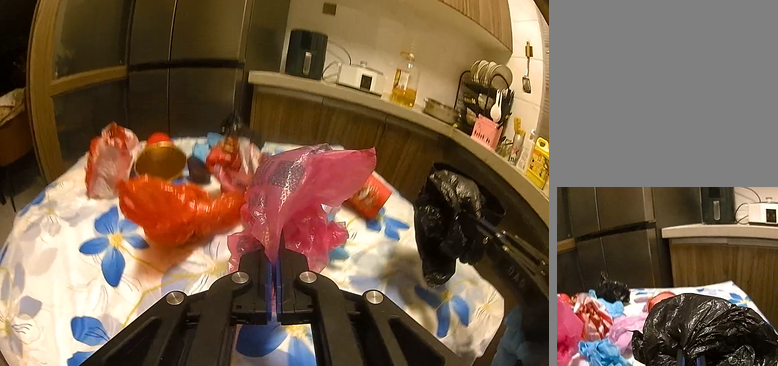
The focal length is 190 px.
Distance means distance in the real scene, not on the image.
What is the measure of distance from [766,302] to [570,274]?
1364mm

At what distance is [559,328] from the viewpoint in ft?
0.576

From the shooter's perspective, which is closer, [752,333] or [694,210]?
[752,333]

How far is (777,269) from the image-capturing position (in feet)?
2.448

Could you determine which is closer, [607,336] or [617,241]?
[607,336]

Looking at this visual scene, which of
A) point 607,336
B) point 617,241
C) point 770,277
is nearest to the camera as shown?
point 607,336

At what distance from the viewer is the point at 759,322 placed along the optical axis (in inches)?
4.87

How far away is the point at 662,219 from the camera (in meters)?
0.997

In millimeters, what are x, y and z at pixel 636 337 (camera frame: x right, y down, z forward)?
(-25, 48, 143)

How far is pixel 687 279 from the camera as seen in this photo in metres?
1.020

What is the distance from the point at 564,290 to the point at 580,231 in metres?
0.473

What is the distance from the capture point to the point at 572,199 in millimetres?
1149

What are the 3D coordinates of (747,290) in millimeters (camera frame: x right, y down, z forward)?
(383, 63, 853)

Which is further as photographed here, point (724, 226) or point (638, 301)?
point (724, 226)

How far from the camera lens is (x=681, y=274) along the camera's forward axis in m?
1.032

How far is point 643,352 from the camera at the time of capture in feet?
0.411

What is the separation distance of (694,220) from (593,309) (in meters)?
1.171

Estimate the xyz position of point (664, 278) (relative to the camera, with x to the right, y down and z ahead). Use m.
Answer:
(-0.019, 0.010, 1.035)

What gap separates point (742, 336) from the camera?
119 millimetres

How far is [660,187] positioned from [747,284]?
0.680 meters

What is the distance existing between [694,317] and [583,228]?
1241 mm

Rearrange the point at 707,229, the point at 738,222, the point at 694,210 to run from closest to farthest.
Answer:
1. the point at 707,229
2. the point at 738,222
3. the point at 694,210

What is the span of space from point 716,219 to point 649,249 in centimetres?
46.6
